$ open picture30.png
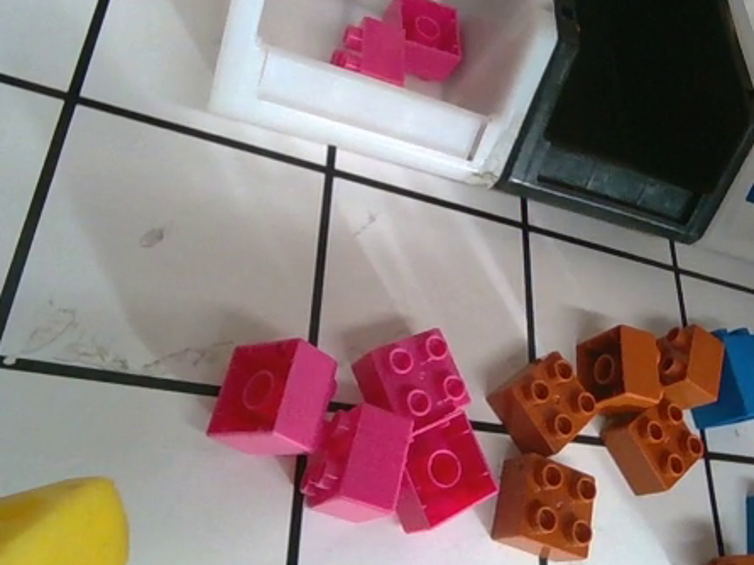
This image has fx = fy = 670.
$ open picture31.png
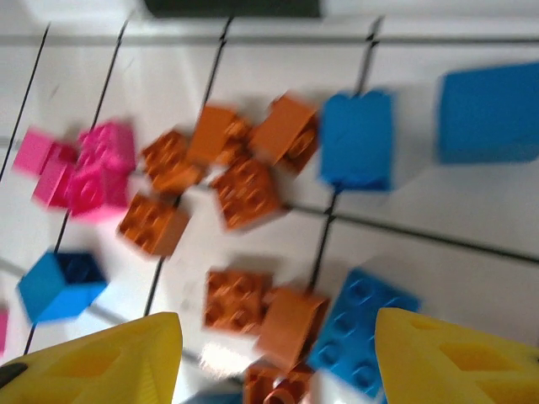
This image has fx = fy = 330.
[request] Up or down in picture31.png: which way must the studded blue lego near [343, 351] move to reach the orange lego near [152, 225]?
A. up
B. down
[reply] A.
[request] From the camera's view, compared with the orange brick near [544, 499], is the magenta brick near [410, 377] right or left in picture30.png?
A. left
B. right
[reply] A.
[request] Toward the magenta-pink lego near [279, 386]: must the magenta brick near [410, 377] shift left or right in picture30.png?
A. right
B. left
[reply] B.
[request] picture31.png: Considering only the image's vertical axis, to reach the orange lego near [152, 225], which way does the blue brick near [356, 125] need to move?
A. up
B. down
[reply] B.
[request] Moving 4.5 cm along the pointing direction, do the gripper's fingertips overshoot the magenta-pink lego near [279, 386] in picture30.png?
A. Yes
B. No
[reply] B.
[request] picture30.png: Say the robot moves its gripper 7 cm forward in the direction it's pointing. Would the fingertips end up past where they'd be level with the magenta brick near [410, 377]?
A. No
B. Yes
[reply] A.
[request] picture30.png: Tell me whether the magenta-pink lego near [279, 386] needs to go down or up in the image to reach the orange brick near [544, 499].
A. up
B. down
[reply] B.
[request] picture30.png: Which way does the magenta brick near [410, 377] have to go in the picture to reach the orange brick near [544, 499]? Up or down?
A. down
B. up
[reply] A.
